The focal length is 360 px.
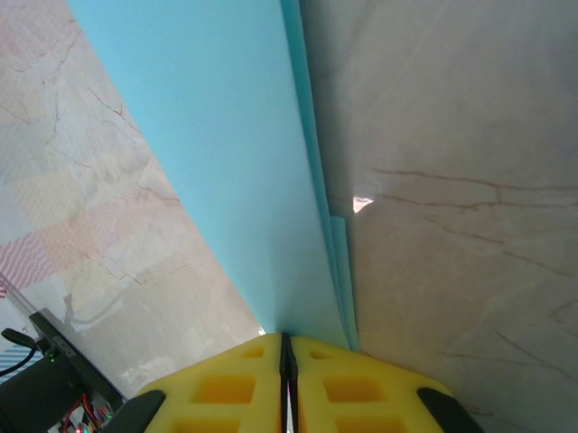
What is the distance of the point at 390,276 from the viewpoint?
0.063 metres

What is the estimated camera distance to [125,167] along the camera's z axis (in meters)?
0.111

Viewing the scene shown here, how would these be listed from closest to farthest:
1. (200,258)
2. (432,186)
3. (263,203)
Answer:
(432,186) < (263,203) < (200,258)

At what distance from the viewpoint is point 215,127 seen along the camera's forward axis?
7.3 centimetres

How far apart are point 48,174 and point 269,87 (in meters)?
0.150

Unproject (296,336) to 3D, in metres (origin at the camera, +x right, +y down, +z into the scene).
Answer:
(0.003, 0.029, 0.086)

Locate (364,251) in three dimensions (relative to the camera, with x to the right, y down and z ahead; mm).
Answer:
(14, 6, 65)

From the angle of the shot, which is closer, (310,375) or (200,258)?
(310,375)

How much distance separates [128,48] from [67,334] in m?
0.351

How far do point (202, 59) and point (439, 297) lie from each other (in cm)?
6.0

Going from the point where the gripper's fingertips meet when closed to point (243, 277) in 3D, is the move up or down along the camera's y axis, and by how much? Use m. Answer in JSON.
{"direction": "up", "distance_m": 0.020}

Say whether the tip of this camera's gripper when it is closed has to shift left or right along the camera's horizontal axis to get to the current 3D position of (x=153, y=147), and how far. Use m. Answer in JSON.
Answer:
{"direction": "left", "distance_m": 0.035}

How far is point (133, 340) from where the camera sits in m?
0.195

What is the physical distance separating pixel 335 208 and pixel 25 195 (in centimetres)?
21.9

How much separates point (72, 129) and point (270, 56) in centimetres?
10.0

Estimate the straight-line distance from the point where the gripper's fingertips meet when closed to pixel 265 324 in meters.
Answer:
0.010

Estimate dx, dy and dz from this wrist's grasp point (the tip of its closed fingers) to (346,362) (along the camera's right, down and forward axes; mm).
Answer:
(11, -5, -20)

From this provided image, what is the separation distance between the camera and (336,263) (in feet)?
0.228

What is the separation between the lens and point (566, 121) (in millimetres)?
39

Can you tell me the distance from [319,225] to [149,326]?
130mm

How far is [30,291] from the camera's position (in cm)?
38.2

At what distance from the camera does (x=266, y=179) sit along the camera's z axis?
7.0 centimetres

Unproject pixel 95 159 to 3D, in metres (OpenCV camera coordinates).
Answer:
(-0.066, -0.020, 0.123)

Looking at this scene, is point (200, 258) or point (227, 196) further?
point (200, 258)

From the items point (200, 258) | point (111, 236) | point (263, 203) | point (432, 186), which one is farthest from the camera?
point (111, 236)

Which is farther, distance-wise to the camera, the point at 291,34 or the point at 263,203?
the point at 263,203

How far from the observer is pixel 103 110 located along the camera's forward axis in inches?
4.11
